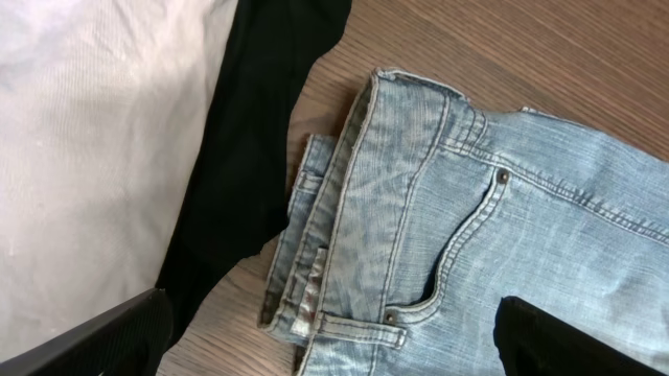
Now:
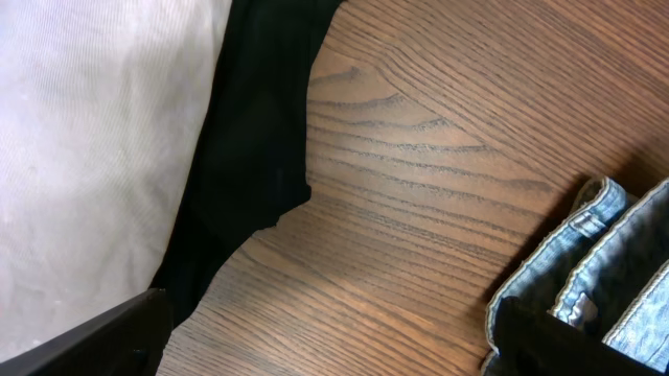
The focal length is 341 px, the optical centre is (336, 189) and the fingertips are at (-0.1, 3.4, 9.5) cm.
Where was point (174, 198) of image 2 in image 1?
[167, 230]
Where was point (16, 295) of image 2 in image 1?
[14, 323]
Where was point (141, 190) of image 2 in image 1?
[138, 224]
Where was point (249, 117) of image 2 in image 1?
[235, 157]
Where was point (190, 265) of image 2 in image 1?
[180, 293]
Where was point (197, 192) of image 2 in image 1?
[187, 224]
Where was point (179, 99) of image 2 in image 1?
[175, 143]
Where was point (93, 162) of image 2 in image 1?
[96, 199]
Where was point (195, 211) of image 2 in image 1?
[186, 242]
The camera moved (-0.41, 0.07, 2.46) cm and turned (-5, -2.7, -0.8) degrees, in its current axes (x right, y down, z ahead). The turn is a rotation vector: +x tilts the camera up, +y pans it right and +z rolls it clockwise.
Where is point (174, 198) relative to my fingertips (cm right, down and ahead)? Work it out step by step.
In image 1: (167, 230)
Lens distortion: small
Corrected for the turn = (167, 230) rotated by (5, 2.7, 0.8) degrees = (187, 197)
Parallax in x = 187 - 174 = 13 px
Pixels from centre = 187 - 336 = -149 px
Depth = (focal length * move right - pixels from centre * move ahead) / parallax = (341 * (-0.41) - (-149) * 2.46) / 13 = (-139.81 - (-366.54)) / 13 = 226.73 / 13 = 17.4 cm
Right of the camera = (x - centre x) * depth / focal length = (174 - 336) * 17.4 / 341 = -8.3 cm
Down from the camera = (y - centre y) * depth / focal length = (198 - 189) * 17.4 / 341 = 0.5 cm
From the fingertips = (right, down, depth) - fingertips = (-8.3, 0.5, 17.4) - (-0.1, 3.4, 9.5) = (-8.2, -2.9, 7.9) cm
Is that point where the fingertips would close? no
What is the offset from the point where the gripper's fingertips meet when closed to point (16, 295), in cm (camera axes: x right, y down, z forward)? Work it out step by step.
In image 1: (14, 323)
Lens distortion: small
Corrected for the turn = (14, 323) rotated by (5, 2.7, 0.8) degrees = (50, 281)
Parallax in x = 50 - 16 = 34 px
Pixels from centre = 50 - 336 = -286 px
Depth = (focal length * move right - pixels from centre * move ahead) / parallax = (341 * (-0.41) - (-286) * 2.46) / 34 = (-139.81 - (-703.56)) / 34 = 563.75 / 34 = 16.6 cm
Right of the camera ≈ -15.8 cm
Down from the camera ≈ 5.2 cm
From the fingertips = (right, down, depth) - fingertips = (-15.8, 5.2, 16.6) - (-0.1, 3.4, 9.5) = (-15.7, 1.8, 7.1) cm
Is that point where the fingertips would close? no
